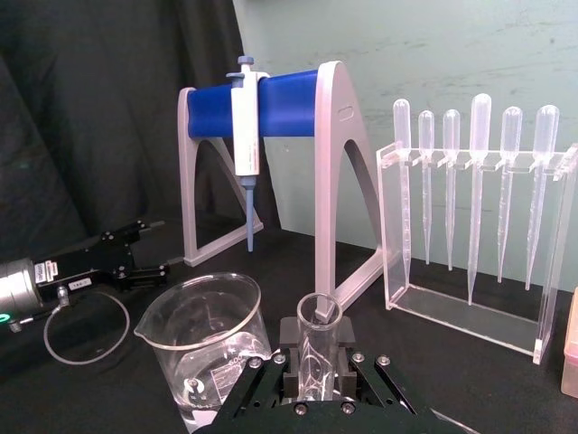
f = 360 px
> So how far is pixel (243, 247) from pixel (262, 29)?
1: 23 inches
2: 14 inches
1
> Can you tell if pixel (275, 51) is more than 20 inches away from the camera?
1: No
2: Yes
2
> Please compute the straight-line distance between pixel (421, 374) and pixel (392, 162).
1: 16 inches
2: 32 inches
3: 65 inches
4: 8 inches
4
